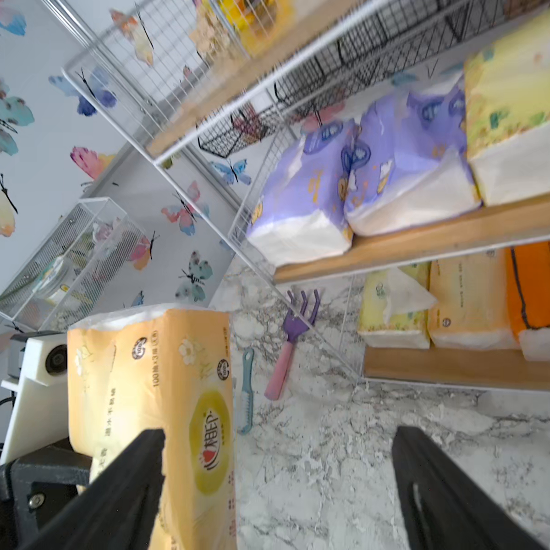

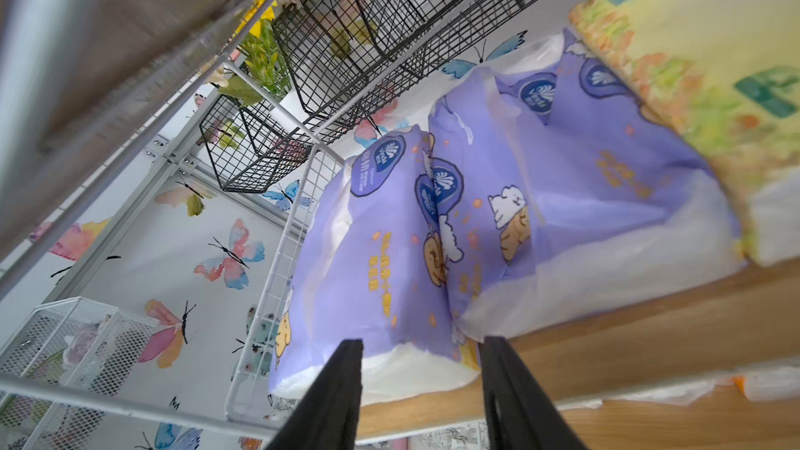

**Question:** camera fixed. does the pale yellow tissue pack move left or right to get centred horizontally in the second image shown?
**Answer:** left

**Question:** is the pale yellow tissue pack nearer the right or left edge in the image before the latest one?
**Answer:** left

